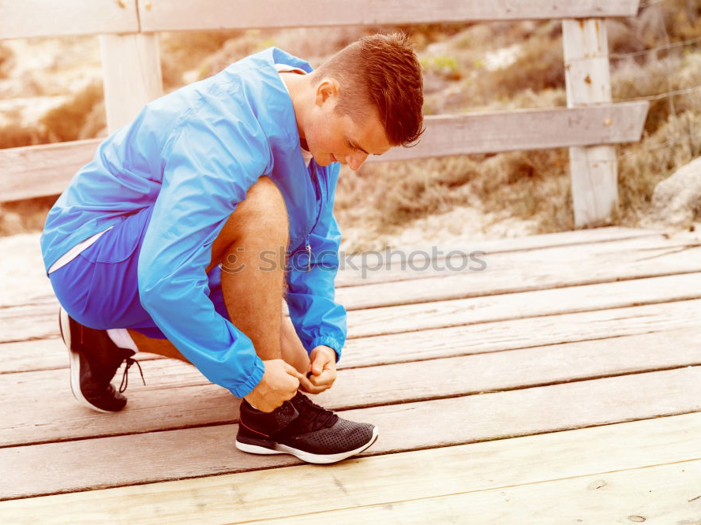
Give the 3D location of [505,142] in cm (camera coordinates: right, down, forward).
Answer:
(74, -57, 356)

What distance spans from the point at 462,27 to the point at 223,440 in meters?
9.43

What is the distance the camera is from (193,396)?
79.1 inches

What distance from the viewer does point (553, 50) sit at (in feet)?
23.4

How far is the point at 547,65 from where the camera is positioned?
22.9 ft

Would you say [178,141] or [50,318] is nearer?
[178,141]

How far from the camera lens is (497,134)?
3.54 meters

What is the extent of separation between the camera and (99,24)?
2921 millimetres

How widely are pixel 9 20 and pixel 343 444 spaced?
2.18 meters

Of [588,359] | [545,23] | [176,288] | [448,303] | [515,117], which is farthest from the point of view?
[545,23]

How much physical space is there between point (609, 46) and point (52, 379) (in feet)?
22.0

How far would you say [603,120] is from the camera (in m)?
3.64

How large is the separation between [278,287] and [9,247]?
15.7 ft

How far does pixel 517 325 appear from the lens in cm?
238

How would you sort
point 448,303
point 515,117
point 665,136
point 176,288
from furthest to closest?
point 665,136 > point 515,117 > point 448,303 > point 176,288

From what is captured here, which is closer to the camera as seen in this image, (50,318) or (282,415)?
(282,415)

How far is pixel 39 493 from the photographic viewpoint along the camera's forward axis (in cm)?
154

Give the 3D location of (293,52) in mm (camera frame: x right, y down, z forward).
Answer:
(-735, -2701, 9588)

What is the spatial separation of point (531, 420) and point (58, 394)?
4.16 ft

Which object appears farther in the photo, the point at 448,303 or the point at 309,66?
the point at 448,303

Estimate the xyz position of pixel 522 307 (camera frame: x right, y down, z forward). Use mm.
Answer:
(588, 153, 2553)

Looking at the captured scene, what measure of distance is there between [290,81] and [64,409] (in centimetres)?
104

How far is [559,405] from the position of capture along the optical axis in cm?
181
